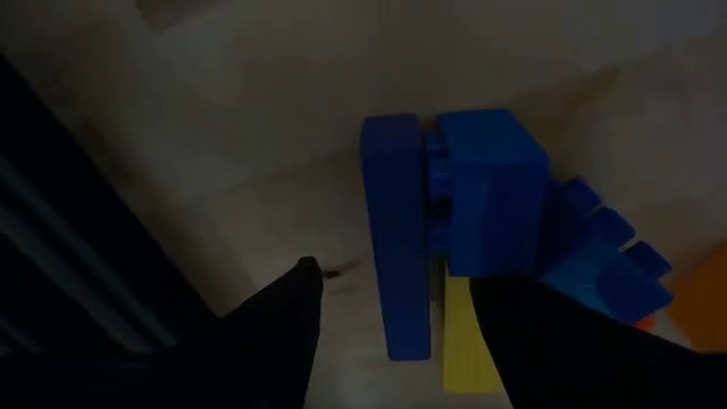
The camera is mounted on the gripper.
> Would the yellow block seen at (470, 373) need a longer hook than the long blue block seen at (392, 145) to pull it in to the camera?
yes
> If the two objects were actually the same size, which would look bigger in the image, the yellow block seen at (470, 373) or the long blue block seen at (392, 145)?
the long blue block
